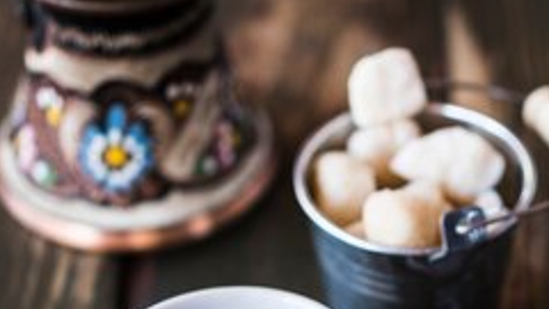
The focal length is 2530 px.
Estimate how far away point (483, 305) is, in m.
0.662
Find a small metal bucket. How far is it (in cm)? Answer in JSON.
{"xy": [424, 273], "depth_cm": 64.3}
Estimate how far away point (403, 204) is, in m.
0.640
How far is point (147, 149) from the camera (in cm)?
70.4
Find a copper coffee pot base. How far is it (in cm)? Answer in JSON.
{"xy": [133, 218], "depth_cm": 70.8}
